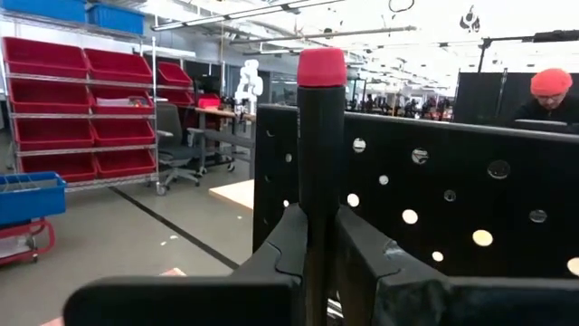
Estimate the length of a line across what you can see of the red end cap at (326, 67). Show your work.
Real size ≈ 1.3 cm
Opposite edges: (298, 67), (346, 67)
Apparent size = 346 - 298 = 48 px
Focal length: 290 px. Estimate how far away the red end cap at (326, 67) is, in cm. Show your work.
Distance from the camera = focal length × real size / apparent size = 290 × 1.3 / 48 = 7.9 cm
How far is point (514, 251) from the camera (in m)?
0.104
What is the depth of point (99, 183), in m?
2.950
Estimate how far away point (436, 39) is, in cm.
391.4
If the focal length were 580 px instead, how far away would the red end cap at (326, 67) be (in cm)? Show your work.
Distance from the camera = focal length × real size / apparent size = 580 × 1.3 / 48 = 15.7 cm
